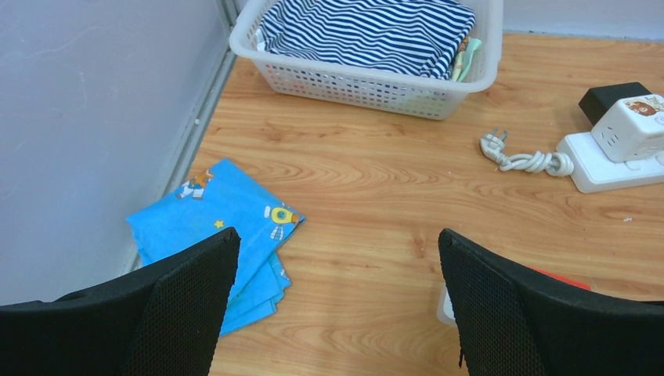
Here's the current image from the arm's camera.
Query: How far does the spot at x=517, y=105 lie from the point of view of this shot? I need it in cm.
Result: Roughly 51.6 cm.
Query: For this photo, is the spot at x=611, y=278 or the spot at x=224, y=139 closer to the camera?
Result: The spot at x=611, y=278.
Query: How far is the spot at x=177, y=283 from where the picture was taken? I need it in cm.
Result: Roughly 9.4 cm.
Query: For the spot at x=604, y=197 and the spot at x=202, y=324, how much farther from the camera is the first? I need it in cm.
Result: Roughly 32.4 cm.
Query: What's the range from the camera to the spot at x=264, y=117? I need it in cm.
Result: Roughly 52.0 cm.
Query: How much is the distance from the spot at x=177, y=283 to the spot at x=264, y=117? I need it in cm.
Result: Roughly 45.4 cm.
